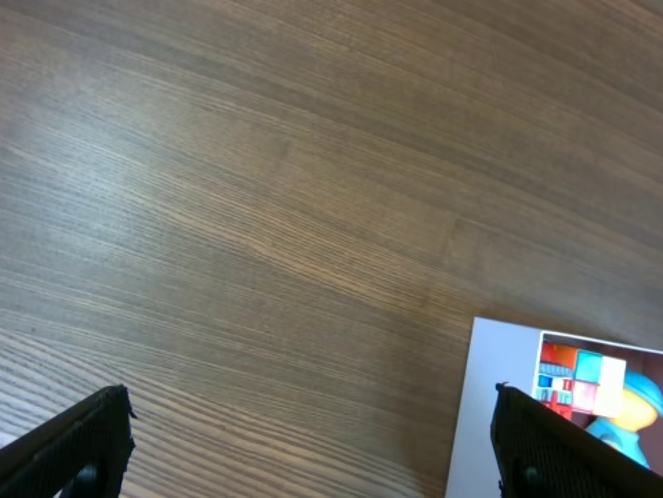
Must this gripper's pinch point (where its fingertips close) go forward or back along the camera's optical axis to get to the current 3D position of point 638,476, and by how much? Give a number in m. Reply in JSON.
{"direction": "back", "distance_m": 0.034}

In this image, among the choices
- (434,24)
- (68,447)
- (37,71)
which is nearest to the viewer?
(68,447)

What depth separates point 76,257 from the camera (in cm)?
34.1

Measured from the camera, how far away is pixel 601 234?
1.449ft

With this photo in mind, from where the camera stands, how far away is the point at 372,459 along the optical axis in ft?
1.257

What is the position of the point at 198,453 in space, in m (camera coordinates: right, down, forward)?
(-0.107, 0.163, 0.354)

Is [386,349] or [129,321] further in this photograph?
[386,349]

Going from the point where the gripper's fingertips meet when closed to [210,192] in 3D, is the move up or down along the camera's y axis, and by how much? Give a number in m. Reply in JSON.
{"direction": "up", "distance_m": 0.080}

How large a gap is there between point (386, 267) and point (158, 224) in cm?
19.4

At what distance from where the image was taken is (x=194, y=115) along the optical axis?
1.202 feet

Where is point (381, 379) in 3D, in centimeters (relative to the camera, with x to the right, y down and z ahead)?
(4.3, 11.3, 38.8)

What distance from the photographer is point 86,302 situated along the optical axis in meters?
0.341

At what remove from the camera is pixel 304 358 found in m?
0.375

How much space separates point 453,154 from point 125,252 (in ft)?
0.972

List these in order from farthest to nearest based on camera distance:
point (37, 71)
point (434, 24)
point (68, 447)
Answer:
point (434, 24) → point (37, 71) → point (68, 447)

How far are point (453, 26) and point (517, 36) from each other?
6.5cm

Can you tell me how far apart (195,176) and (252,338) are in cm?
14.1

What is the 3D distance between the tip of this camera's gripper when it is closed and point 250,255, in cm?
28.4

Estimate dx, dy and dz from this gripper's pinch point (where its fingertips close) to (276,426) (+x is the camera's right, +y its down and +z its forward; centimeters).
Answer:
(-4.1, 11.2, 27.2)

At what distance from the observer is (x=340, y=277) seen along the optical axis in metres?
0.385

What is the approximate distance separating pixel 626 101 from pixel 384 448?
41.0 centimetres

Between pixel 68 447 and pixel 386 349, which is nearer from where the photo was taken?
pixel 68 447

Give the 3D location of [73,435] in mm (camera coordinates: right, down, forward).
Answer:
(-43, 31, 72)

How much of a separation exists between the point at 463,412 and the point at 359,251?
0.161 meters

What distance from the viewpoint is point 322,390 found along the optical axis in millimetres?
377

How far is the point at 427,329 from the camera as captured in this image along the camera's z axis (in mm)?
399
